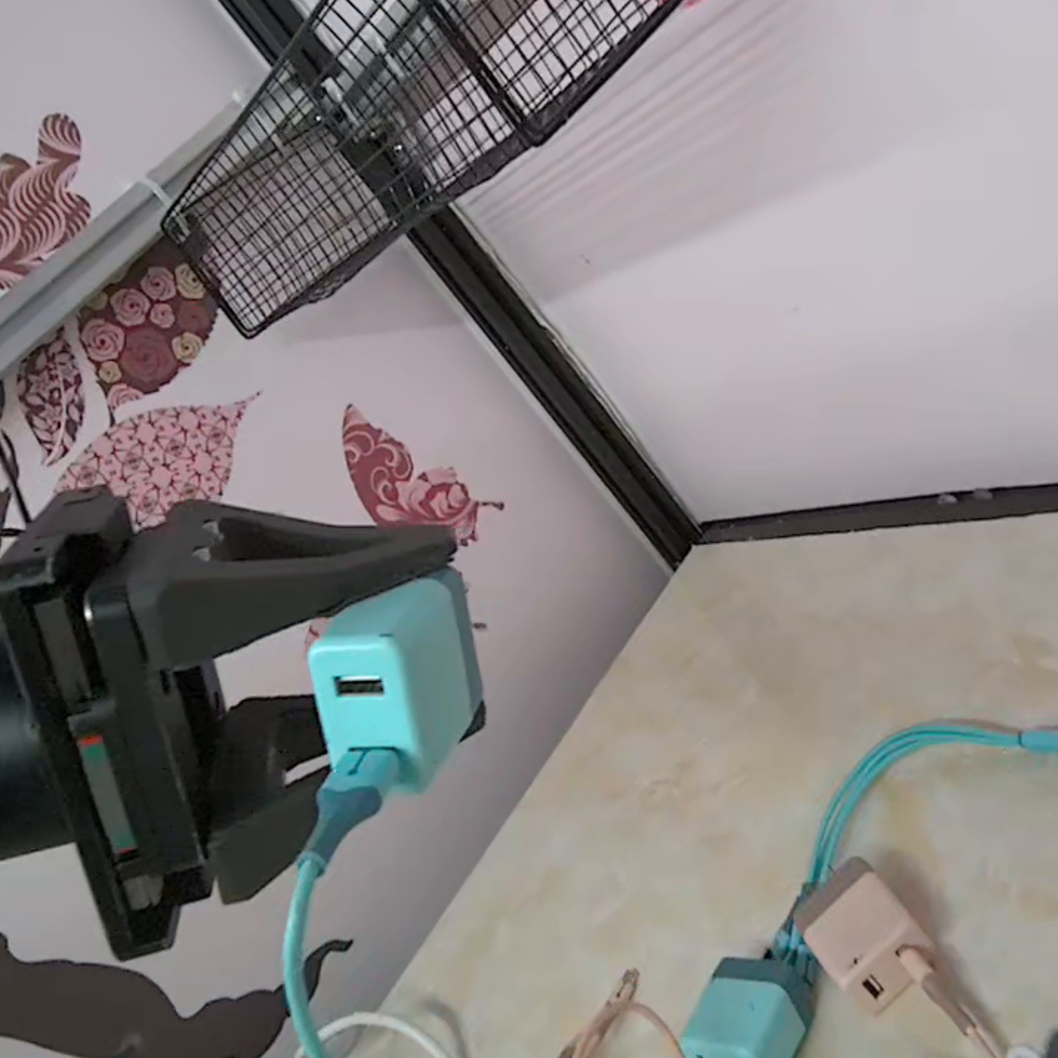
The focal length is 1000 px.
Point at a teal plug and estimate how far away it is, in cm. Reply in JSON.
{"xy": [752, 1017], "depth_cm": 41.8}
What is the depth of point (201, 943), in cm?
66.8
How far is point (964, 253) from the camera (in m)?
0.54
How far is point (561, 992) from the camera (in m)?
0.55
